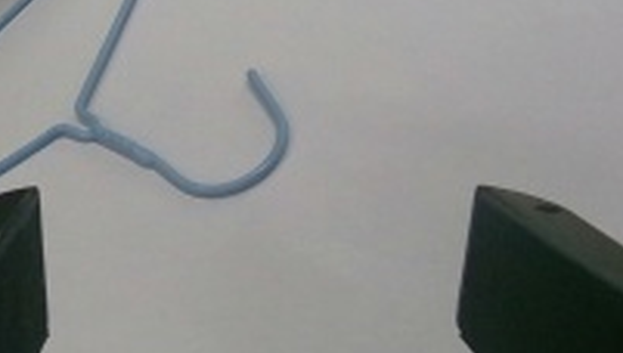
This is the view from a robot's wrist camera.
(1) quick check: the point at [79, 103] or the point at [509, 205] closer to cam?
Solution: Pretty sure it's the point at [509, 205].
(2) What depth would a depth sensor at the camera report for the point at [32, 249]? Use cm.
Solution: I'd say 8.9 cm.
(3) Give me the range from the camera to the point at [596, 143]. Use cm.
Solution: Around 23.0 cm.
